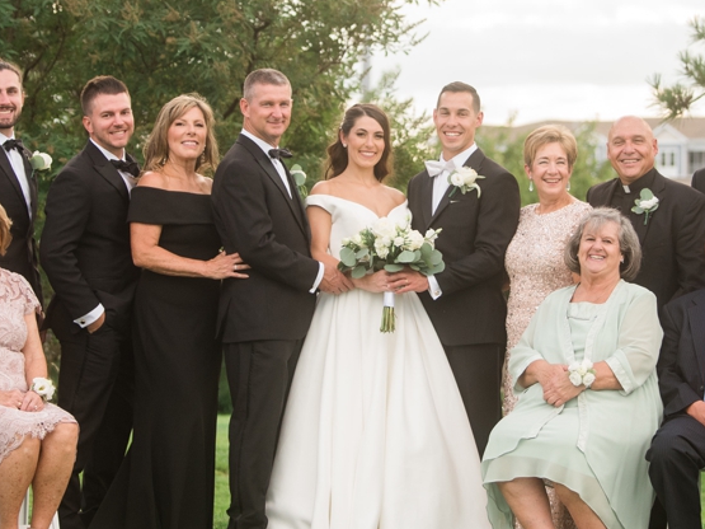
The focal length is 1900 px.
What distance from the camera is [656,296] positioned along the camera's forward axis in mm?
8079

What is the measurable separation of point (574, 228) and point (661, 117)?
3.06 metres

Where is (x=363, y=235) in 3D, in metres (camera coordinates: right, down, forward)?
(0.05, -0.12, 8.00)

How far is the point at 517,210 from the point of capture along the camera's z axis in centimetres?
835

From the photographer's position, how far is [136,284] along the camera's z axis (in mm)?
8359

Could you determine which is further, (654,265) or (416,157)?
(416,157)

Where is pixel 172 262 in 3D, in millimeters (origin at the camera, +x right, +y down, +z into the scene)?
(-777, -9, 8197)

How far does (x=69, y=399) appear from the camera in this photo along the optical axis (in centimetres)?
833

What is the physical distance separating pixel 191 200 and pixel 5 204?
807 mm

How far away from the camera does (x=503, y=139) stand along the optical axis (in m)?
40.5

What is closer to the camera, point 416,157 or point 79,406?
point 79,406

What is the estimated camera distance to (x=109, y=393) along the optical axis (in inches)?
330

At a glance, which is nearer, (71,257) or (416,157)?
(71,257)

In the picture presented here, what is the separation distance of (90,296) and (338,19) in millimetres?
5002

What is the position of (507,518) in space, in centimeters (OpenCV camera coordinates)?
(64, 104, 787)

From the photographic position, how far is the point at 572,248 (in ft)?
26.6

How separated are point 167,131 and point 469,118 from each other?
4.36 ft

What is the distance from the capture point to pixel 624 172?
8.28 meters

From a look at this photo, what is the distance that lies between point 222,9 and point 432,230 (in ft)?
14.9

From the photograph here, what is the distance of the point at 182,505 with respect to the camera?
832 cm

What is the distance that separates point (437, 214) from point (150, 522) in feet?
5.99
